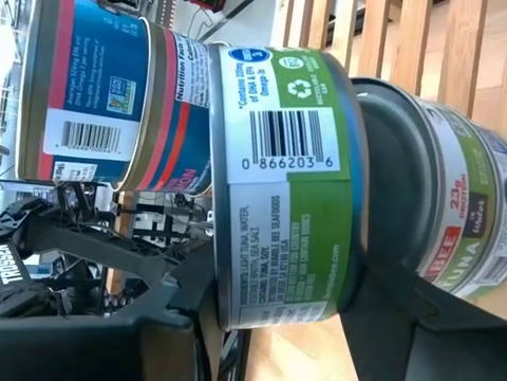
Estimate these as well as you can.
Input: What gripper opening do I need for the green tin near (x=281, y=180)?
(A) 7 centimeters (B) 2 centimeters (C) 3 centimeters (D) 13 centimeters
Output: (C) 3 centimeters
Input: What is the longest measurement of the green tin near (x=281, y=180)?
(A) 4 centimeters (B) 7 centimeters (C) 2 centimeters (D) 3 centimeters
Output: (B) 7 centimeters
